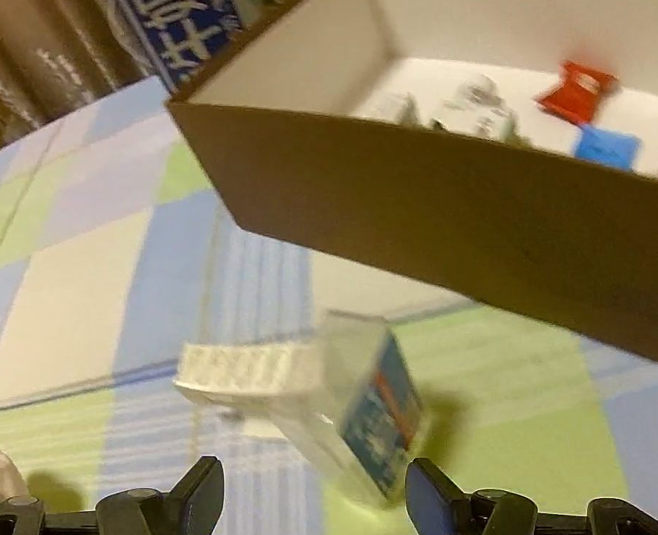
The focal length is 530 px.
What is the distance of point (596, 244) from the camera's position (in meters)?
0.18

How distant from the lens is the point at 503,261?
220 millimetres

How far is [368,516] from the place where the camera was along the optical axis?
203mm

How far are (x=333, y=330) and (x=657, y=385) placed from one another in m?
0.14

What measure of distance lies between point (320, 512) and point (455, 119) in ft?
0.74

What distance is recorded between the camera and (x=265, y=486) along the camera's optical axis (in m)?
0.23

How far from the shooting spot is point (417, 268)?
266 mm

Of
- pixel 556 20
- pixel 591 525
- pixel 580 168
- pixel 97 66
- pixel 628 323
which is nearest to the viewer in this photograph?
pixel 591 525

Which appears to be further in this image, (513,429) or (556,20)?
(556,20)

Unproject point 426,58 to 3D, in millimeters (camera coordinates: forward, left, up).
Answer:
(406, -77, 169)

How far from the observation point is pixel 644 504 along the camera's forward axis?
170mm

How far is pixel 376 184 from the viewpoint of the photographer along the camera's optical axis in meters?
0.23

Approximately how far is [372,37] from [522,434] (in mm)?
315

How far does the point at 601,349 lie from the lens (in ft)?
0.72

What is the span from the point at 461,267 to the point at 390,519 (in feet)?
0.38

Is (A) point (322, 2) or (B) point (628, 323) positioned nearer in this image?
(B) point (628, 323)

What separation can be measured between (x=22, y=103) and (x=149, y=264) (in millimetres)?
1302

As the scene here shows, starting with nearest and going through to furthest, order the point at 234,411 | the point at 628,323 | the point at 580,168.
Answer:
the point at 580,168, the point at 628,323, the point at 234,411

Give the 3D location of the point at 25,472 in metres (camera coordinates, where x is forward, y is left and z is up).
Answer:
(0.268, 0.181, -0.116)

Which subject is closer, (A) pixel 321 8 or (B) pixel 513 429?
(B) pixel 513 429

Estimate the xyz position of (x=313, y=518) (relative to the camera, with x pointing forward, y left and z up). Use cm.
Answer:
(20.9, 0.6, -10.4)

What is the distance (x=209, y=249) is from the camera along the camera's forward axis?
33.8 cm

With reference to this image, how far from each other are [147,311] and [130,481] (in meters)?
0.11
